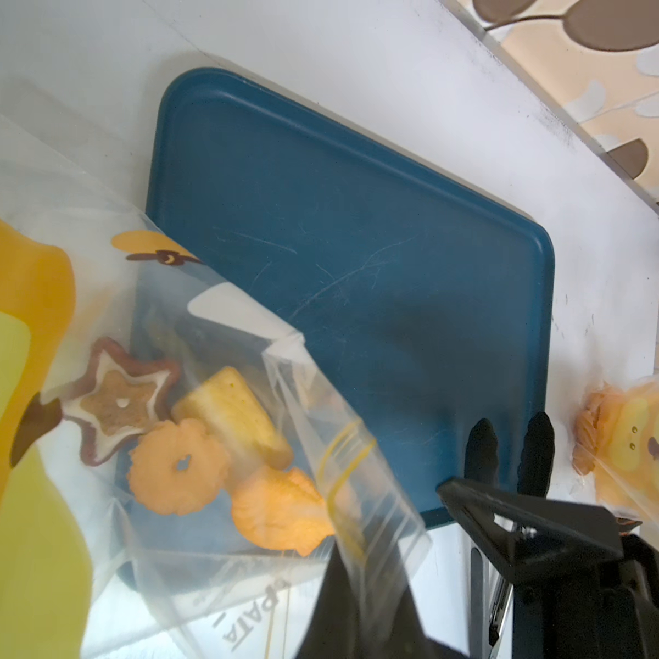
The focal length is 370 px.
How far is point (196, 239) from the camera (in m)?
0.20
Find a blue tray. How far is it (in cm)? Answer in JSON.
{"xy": [409, 273], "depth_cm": 28.9}
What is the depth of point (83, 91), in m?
0.18
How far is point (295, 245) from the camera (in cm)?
23.5
